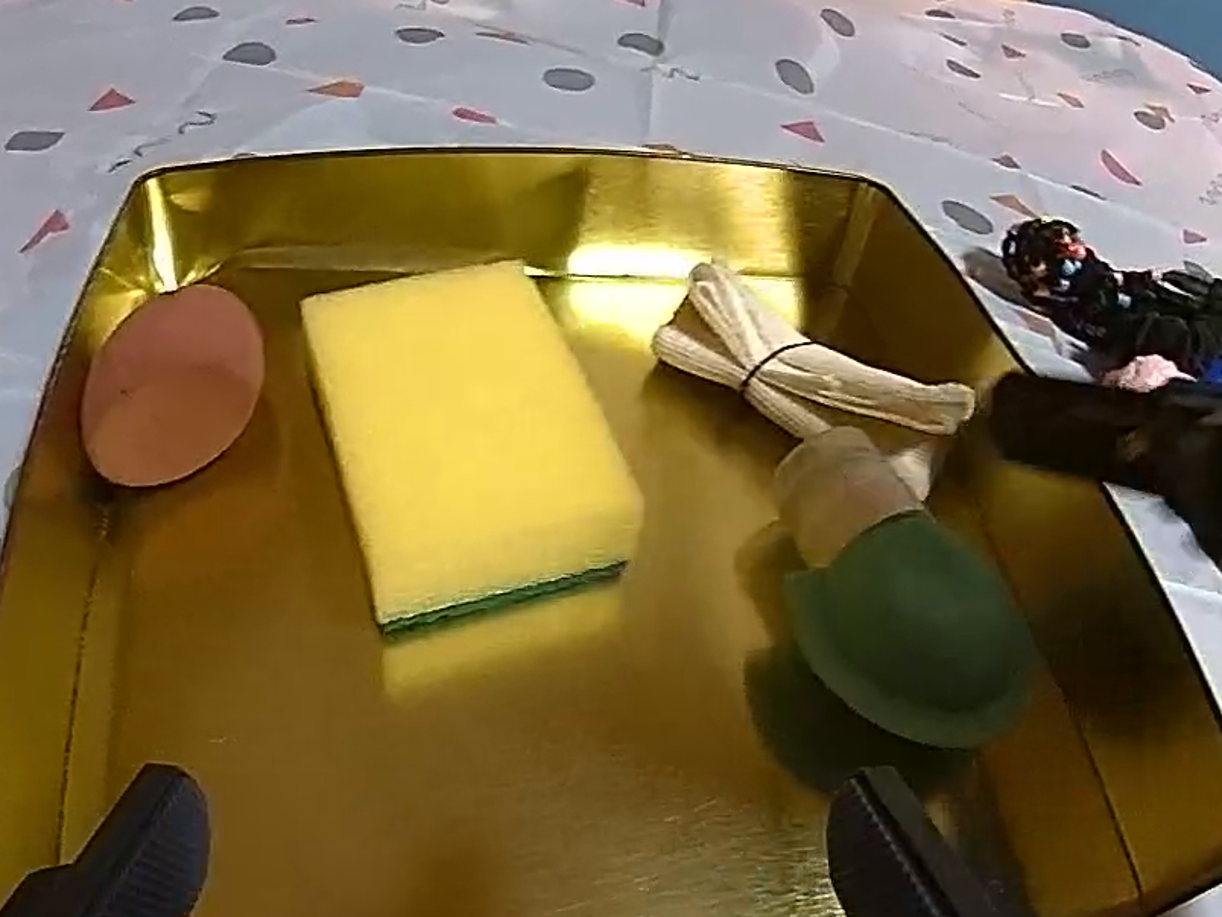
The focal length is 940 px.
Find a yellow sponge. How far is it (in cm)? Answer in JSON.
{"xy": [490, 485], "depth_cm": 23.1}
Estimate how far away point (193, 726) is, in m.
0.215
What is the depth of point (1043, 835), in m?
0.213
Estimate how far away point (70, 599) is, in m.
0.219
